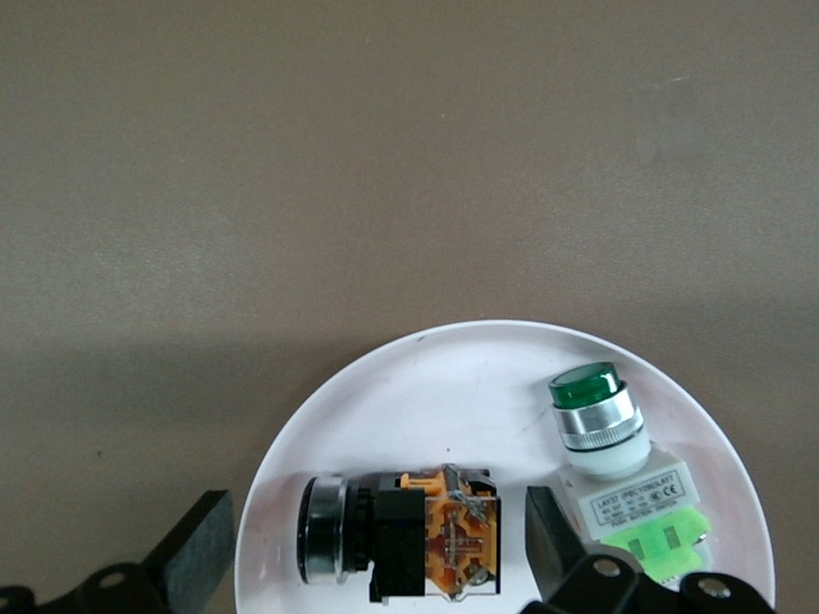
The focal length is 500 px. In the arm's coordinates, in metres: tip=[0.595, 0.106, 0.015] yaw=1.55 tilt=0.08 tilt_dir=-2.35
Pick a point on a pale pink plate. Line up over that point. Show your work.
Pale pink plate: pixel (422, 384)
Going straight down, the gripper lands at: (382, 499)
Offset right in the picture ≈ 0.013 m
Offset up in the picture ≈ 0.034 m
Picture right, in the arm's axes = (cos(yaw), sin(yaw)) = (cos(1.55), sin(1.55)) = (0.021, 1.000)
Picture up, in the arm's axes = (-sin(yaw), cos(yaw)) = (-1.000, 0.021)
Move = offset right * picture right + offset up * picture up = 0.013 * (0.021, 1.000) + 0.034 * (-1.000, 0.021) = (-0.034, 0.014) m
Goal = tip + move = (0.595, 0.106) + (-0.034, 0.014) = (0.561, 0.120) m
Distance to move = sqrt((-0.034)^2 + 0.014^2) = 0.037 m
Lined up to begin with (within 0.02 m)? 0.037 >= 0.02, so no
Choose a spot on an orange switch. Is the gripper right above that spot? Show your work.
Orange switch: pixel (422, 532)
Going straight down, the gripper lands at: (382, 499)
Offset right in the picture ≈ 0.013 m
Offset up in the picture ≈ -0.009 m
Picture right, in the arm's axes = (cos(yaw), sin(yaw)) = (cos(1.55), sin(1.55)) = (0.021, 1.000)
Picture up, in the arm's axes = (-sin(yaw), cos(yaw)) = (-1.000, 0.021)
Move = offset right * picture right + offset up * picture up = 0.013 * (0.021, 1.000) + (-0.009) * (-1.000, 0.021) = (0.009, 0.013) m
Goal = tip + move = (0.595, 0.106) + (0.009, 0.013) = (0.604, 0.119) m
Distance to move = sqrt(0.009^2 + 0.013^2) = 0.016 m
Lined up (within 0.02 m)? 0.016 < 0.02, so yes
